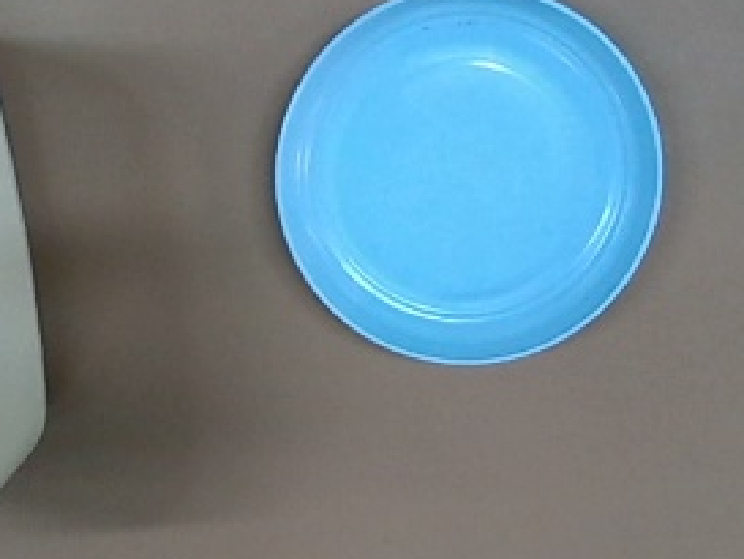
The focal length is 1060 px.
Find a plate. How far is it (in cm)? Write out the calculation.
Location: (470, 137)
Endpoints: (276, 174), (660, 174)
Size in the image = 660 − 276 = 384 px
True size ≈ 20.0 cm
Distance = focal length × true size ÷ size in the image = 1060 × 20.0 ÷ 384 = 55.2 cm
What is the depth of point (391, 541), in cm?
61.5
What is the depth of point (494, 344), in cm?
57.2
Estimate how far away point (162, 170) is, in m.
0.575
